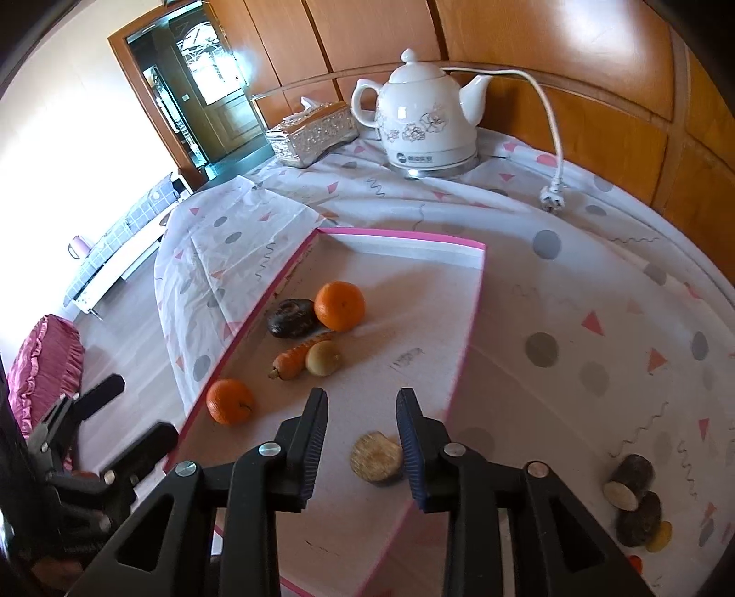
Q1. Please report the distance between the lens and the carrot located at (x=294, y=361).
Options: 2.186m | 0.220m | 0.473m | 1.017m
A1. 0.220m

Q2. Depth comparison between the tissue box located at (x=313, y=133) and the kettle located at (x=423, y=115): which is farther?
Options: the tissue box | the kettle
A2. the tissue box

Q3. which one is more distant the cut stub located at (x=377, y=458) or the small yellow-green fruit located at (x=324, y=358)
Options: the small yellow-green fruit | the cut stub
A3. the small yellow-green fruit

